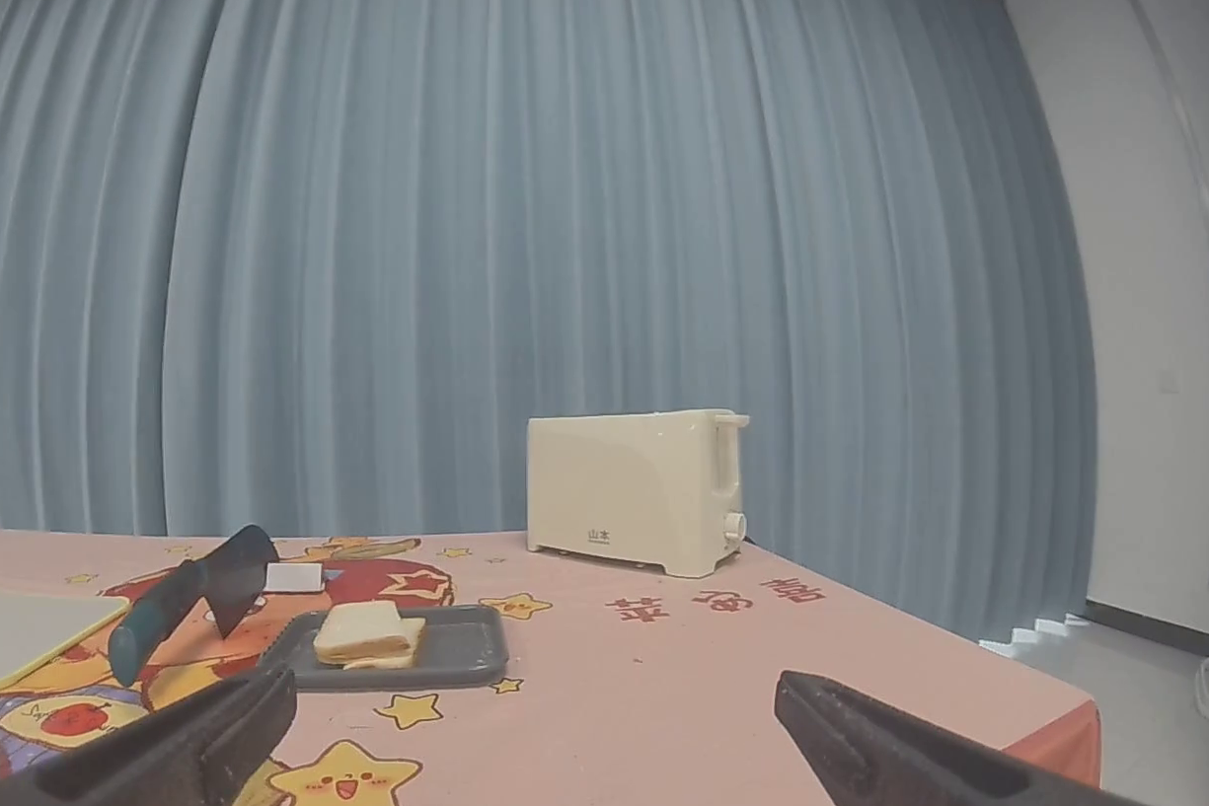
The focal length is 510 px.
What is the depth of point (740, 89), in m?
1.22
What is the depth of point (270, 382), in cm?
113.8
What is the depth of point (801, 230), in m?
1.23
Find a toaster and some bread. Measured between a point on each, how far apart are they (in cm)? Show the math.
Toaster: pixel (637, 490), depth ≈ 49.7 cm
Bread: pixel (364, 629), depth ≈ 29.5 cm
Offset in the image plane ≈ 21.2 cm
Depth offset = 49.7 − 29.5 = 20.2 cm
Total distance = √(offset in the image plane² + depth offset²) = √(21.2² + 20.2²) = 29.3 cm
